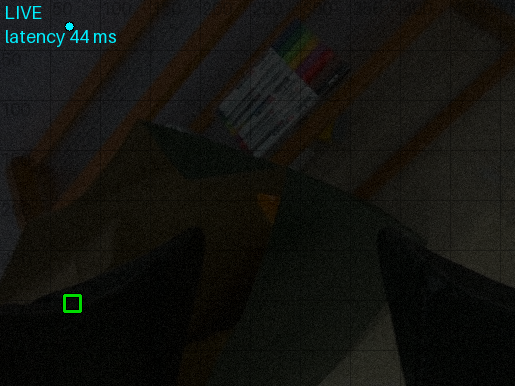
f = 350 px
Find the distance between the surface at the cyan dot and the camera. Roughly 32.1 cm.
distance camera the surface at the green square It's roughly 7.3 cm from the lens.
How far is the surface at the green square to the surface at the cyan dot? approx 32.5 cm
